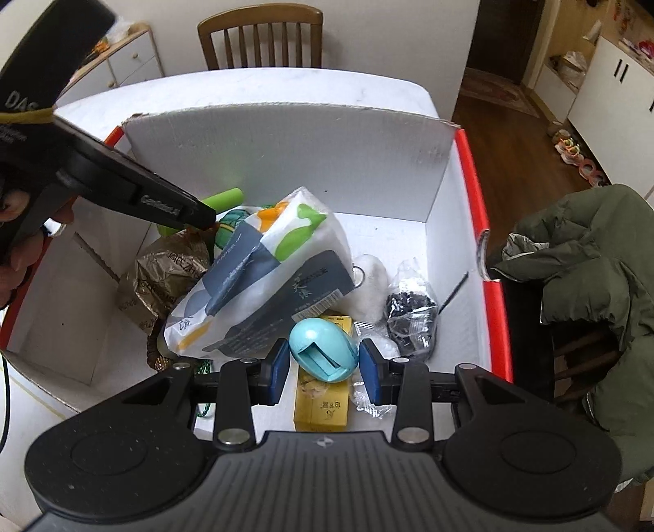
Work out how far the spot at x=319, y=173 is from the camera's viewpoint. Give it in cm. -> 24.0 centimeters.
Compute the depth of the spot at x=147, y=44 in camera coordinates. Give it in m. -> 0.844 meters.
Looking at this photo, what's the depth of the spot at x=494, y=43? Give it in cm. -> 176.9 centimeters.
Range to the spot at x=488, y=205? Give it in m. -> 1.292 meters.
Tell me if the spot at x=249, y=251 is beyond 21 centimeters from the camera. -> No.
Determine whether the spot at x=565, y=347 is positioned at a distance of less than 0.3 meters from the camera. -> No.
